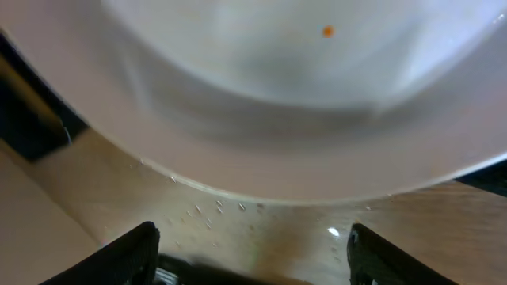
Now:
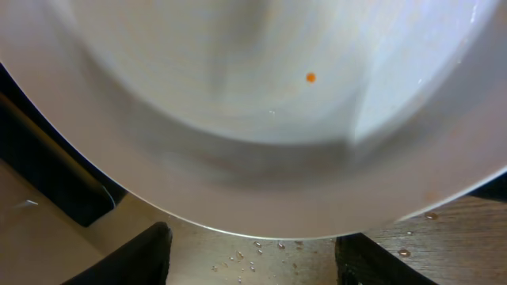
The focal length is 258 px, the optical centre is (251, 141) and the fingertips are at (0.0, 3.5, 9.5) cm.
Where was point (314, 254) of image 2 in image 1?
[272, 218]
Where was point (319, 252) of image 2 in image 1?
[278, 217]
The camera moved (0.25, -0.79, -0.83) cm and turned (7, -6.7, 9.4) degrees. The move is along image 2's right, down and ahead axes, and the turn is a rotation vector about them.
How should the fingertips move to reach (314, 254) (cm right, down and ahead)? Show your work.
Match in image 1: (272, 218)
Lens distortion: small
Corrected for the turn = (272, 218) rotated by (-7, 6.7, -9.4) degrees = (320, 248)
Shift in x = 320 - 314 = 6 px, too small to triangulate
Depth ≈ 18.2 cm
Right of the camera = (x - centre x) × depth / focal length = (314 - 251) × 18.2 / 258 = 4.4 cm
Down from the camera = (y - centre y) × depth / focal length = (254 - 141) × 18.2 / 258 = 8.0 cm
Offset = (right, down, depth) - fingertips = (4.4, 8.0, 18.2) - (0.0, 3.5, 9.5) = (4.4, 4.5, 8.7) cm
Is that point where the fingertips would close? no
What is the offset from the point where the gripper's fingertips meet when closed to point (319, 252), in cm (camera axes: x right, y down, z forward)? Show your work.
Match in image 1: (278, 217)
Lens distortion: small
Corrected for the turn = (278, 217) rotated by (-7, 6.7, -9.4) degrees = (327, 246)
Shift in x = 327 - 319 = 8 px, too small to triangulate
Depth ≈ 17.8 cm
Right of the camera ≈ 4.8 cm
Down from the camera ≈ 7.8 cm
Offset = (right, down, depth) - fingertips = (4.8, 7.8, 17.8) - (0.0, 3.5, 9.5) = (4.8, 4.3, 8.3) cm
Is that point where the fingertips would close? no
